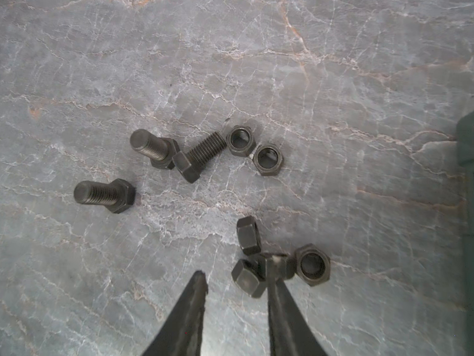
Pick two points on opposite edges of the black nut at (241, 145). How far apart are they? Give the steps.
Physical span ≈ 2.3 cm
Edges: (234, 126), (246, 156)
Apparent span = √((246 − 234)² + (156 − 126)²) = 32 px
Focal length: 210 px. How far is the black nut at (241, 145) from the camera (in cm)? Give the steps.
Depth = focal length × physical span / apparent span = 210 × 2.3 / 32 = 15.1 cm
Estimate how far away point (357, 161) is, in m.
0.149
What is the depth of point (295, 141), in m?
0.162
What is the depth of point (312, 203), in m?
0.149
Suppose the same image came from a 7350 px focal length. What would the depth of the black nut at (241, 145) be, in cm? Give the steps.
Depth = focal length × physical span / apparent span = 7350 × 2.3 / 32 = 528.3 cm
